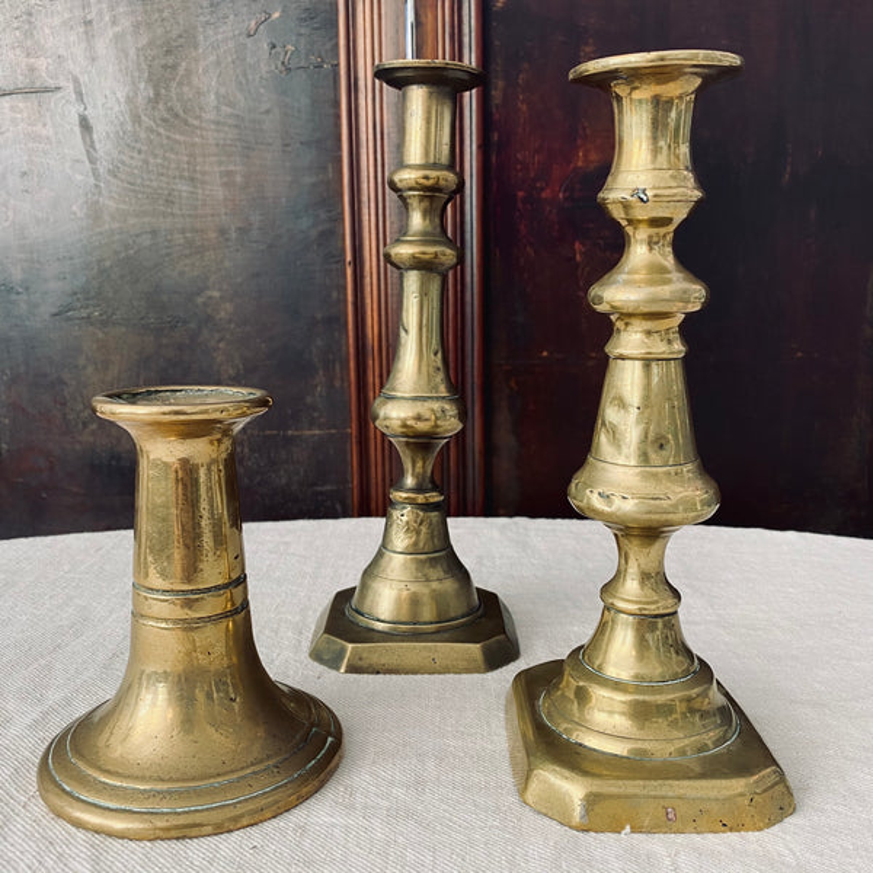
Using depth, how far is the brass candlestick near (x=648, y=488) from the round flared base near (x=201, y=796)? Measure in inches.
6.8 in
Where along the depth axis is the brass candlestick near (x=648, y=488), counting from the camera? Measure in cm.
44.4 cm
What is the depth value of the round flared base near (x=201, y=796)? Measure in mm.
433 mm
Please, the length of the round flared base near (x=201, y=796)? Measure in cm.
9.3 cm
